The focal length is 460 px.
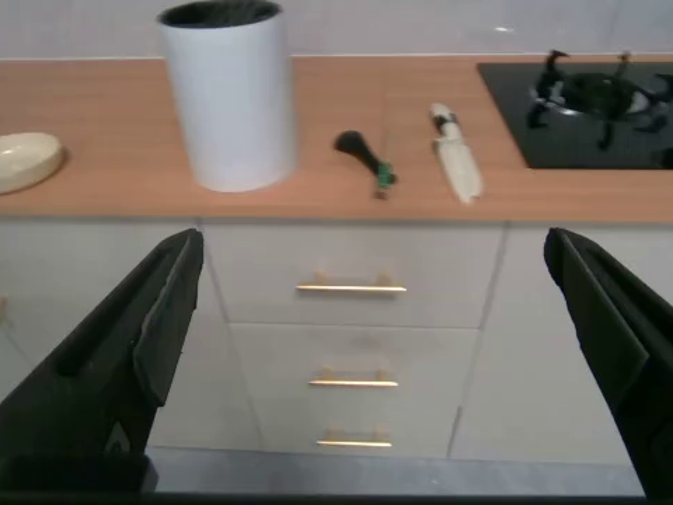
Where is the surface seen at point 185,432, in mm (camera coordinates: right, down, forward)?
(-335, 403, 1035)

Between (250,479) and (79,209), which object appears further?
(250,479)

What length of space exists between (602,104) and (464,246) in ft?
1.224

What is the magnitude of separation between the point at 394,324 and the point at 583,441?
1.793 ft

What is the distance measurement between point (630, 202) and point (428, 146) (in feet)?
0.857

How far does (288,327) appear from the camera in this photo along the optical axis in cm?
71.8

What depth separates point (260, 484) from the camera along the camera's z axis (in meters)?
1.040

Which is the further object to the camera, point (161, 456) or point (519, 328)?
point (161, 456)

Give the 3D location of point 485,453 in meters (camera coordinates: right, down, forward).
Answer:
(0.327, 0.439, 0.999)

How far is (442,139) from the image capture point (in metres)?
0.637

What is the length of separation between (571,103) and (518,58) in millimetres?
245

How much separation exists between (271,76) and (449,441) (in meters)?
0.804

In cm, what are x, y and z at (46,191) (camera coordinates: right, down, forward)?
(-36.1, -7.6, 58.0)

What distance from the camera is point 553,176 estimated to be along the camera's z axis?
58.8 cm

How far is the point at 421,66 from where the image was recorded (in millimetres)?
903

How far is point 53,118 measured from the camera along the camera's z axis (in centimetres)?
75.7

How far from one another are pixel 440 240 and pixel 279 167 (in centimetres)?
22.1

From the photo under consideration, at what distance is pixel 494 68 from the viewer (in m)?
0.877

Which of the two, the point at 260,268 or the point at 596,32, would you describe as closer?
the point at 260,268

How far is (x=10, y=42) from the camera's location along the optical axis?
102.6cm

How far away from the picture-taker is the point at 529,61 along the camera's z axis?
0.917m
